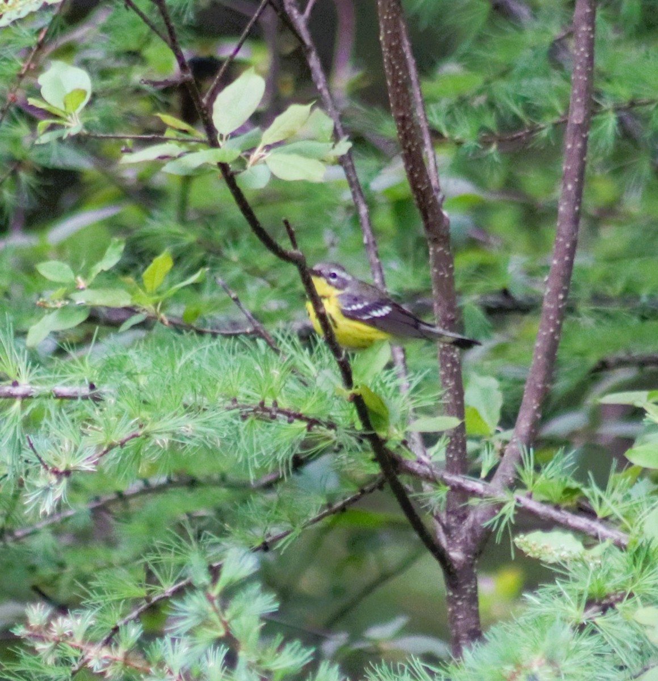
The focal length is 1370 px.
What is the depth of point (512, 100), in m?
1.33
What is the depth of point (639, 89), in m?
1.29
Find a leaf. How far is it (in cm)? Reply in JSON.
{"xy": [198, 160], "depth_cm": 82.4}
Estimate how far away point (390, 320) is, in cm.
142.1
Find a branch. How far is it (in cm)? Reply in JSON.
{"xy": [258, 547], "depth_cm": 103.7}
